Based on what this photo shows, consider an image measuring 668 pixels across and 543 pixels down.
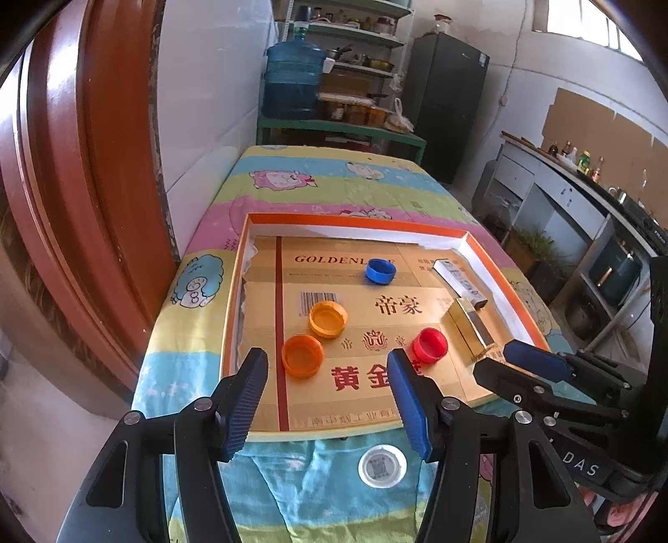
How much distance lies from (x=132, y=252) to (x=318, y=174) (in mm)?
393

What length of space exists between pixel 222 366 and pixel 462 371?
19.5 centimetres

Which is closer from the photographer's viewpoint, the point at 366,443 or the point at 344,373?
the point at 366,443

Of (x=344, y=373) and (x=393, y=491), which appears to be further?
(x=344, y=373)

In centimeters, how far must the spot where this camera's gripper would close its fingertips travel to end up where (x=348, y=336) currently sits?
8.0

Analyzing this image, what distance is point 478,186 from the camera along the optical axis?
5.520 feet

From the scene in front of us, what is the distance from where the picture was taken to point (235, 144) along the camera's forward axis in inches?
20.16

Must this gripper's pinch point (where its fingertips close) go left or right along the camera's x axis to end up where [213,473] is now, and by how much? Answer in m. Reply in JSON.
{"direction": "left", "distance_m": 0.029}

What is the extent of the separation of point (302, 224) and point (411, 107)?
219.4cm

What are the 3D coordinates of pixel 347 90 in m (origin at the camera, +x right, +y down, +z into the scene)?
(0.091, -0.948, 0.988)

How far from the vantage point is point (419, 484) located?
130 mm

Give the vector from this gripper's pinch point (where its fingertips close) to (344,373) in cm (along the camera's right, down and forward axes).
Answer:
(1.1, 3.1, 5.5)

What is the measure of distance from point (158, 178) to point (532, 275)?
1.570 m

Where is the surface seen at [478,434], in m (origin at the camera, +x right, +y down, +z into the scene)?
(0.044, 0.044, 0.057)

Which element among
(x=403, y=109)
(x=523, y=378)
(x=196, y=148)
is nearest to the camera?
(x=523, y=378)

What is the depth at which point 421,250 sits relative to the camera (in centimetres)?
32.7

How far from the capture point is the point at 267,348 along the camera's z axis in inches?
7.37

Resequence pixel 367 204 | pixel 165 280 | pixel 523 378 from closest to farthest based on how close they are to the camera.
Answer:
pixel 523 378
pixel 165 280
pixel 367 204

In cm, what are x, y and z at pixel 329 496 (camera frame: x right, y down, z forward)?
(0.0, 13.1, 12.1)

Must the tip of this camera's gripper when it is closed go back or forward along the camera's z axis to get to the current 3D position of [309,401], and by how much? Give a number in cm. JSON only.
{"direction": "forward", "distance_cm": 3.6}

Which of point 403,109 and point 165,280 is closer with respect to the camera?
point 165,280

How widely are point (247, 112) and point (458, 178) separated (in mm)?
2285

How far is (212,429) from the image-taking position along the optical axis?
65 millimetres

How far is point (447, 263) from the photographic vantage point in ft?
0.963

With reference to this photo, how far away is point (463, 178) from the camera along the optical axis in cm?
214.5

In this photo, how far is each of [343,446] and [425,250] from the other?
26.7 centimetres

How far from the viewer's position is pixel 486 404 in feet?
0.576
